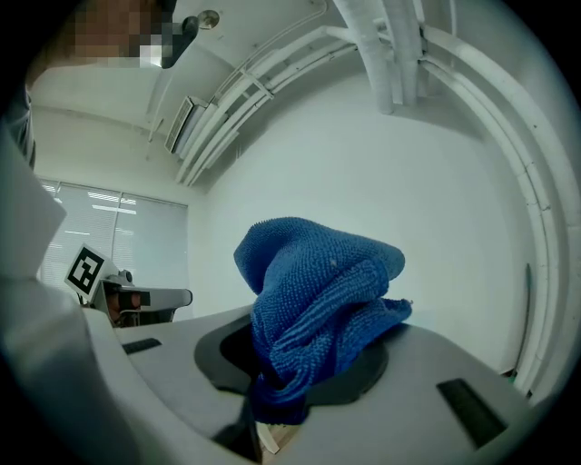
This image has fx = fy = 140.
**What's the range from the camera to the cloth at (318, 295), in m? Roughly is fine. Answer in a sentence.**
From the lens, the cloth at (318, 295) is about 0.05 metres away.

**What's the range from the camera to the surface at (268, 156), in m? Roughly is fine. Answer in a sentence.**
From the lens, the surface at (268, 156) is about 1.25 metres away.

**What's the range from the camera to the surface at (287, 187), in m? Roughly is fine. Answer in a sentence.**
From the lens, the surface at (287, 187) is about 1.07 metres away.

